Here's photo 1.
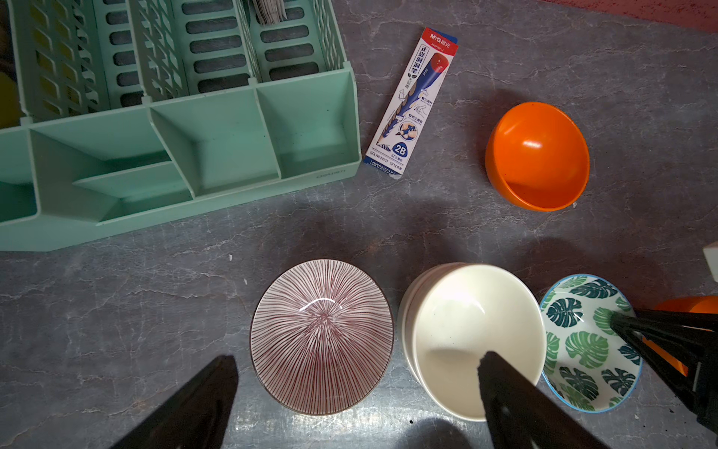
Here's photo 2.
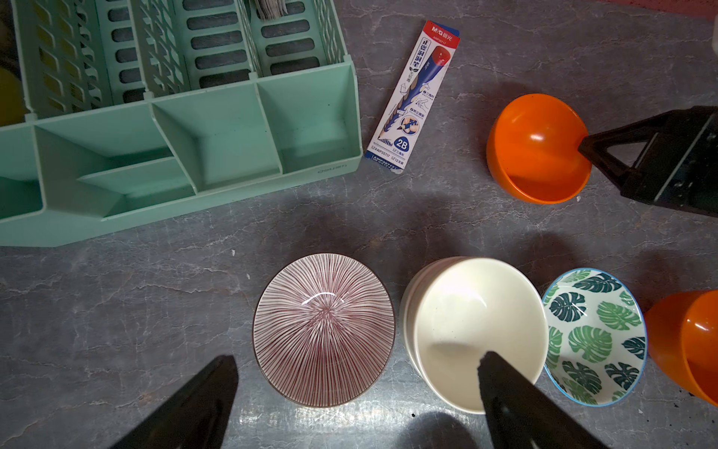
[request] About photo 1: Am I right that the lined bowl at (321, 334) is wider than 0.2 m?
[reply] No.
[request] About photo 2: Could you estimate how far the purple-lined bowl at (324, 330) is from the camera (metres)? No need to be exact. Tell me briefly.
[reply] Roughly 0.24 m.
